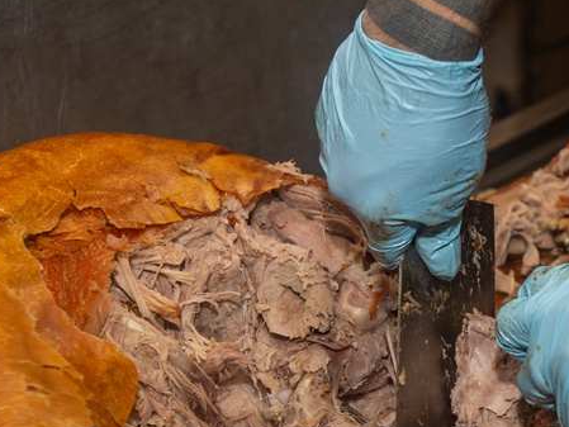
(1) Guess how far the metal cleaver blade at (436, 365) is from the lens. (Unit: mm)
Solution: 995
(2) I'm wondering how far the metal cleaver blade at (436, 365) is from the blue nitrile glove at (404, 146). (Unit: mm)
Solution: 141
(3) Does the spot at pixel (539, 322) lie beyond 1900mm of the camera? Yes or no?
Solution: No
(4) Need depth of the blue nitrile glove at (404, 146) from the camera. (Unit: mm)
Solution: 940
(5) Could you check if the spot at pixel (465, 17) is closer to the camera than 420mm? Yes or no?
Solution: No
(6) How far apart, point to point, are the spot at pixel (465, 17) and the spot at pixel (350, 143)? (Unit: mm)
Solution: 103
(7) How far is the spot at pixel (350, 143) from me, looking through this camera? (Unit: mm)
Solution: 953
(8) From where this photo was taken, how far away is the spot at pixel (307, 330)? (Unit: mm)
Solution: 979
